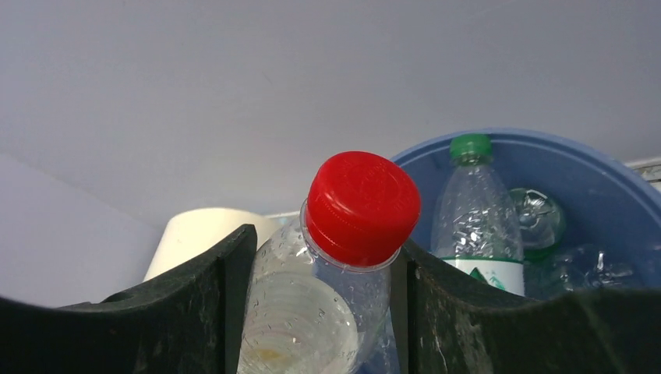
nearer of the surface at (165, 99) and the surface at (332, 42): The surface at (332, 42).
distance from camera to the surface at (39, 124): 590 millimeters.
far object the surface at (199, 46) vs the surface at (527, 148): The surface at (199, 46).
the surface at (563, 18) observed depth: 315 millimeters.
dist the surface at (39, 124) to the surface at (527, 148): 751 millimeters.
measured depth of the surface at (212, 60): 411 millimeters.
true distance the surface at (563, 18) to the surface at (332, 42): 225 millimeters.
